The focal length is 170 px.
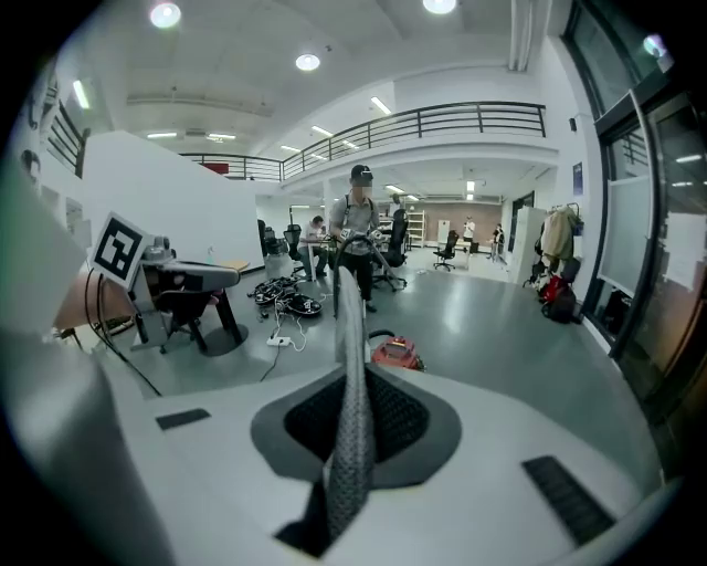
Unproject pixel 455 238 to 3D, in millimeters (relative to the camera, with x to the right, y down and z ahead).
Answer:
(2685, -1176, 4206)

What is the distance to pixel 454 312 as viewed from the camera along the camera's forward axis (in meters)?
1.880

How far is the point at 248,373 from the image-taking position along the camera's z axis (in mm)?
1093

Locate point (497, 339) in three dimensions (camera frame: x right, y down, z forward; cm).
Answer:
(136.9, 59.2, 131.9)

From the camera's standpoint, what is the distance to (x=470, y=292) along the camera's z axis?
2405 mm

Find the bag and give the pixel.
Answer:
(348,366)

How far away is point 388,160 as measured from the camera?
3312 mm

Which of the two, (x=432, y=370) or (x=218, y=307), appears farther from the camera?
(x=218, y=307)

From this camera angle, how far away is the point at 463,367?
1.085 meters

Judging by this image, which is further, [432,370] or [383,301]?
[383,301]

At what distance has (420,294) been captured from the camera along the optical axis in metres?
2.401

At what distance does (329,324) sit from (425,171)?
14.260ft

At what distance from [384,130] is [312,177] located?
2595 millimetres

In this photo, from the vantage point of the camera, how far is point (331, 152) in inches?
168.29

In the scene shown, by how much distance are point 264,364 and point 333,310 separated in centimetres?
104.7

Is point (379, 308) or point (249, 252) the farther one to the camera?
point (249, 252)

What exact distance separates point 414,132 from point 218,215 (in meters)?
4.805

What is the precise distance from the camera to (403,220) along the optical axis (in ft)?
7.468
